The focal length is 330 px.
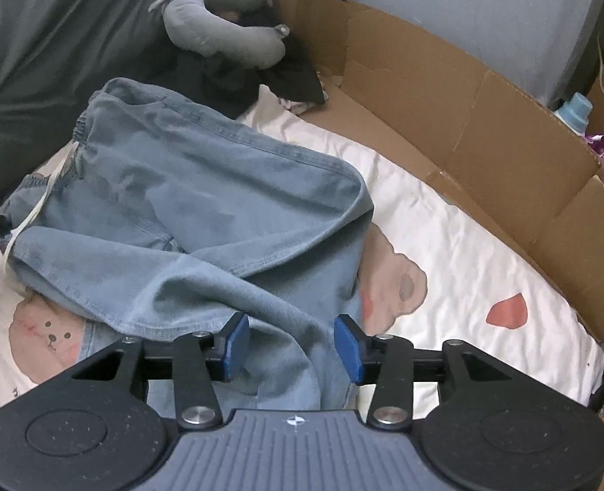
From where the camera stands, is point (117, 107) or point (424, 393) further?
point (117, 107)

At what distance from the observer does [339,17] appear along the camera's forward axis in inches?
20.59

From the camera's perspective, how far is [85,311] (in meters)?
0.35

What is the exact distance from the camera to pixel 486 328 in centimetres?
39.0

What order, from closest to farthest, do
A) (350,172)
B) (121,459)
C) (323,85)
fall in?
(121,459) < (350,172) < (323,85)

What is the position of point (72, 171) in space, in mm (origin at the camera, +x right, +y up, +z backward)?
(-393, 126, -441)

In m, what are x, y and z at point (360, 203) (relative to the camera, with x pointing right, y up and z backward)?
(0.072, 0.052, -0.392)

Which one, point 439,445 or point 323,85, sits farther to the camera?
point 323,85

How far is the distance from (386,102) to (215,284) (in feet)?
1.59

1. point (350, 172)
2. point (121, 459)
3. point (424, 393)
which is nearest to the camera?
point (121, 459)

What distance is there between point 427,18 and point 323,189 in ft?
1.16

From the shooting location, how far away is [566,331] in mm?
364

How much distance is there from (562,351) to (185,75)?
0.79 meters

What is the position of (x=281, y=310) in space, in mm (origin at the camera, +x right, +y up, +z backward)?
(-21, -68, -334)

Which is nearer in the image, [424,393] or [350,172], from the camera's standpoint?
[424,393]

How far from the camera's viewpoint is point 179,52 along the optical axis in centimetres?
51.2

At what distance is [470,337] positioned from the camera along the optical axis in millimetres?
386

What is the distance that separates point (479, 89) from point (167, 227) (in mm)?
500

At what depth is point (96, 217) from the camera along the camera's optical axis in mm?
403

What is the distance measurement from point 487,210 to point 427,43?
304 mm

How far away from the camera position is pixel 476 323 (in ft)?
1.30

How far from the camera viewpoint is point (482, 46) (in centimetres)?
37.5

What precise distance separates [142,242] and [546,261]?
0.62 m
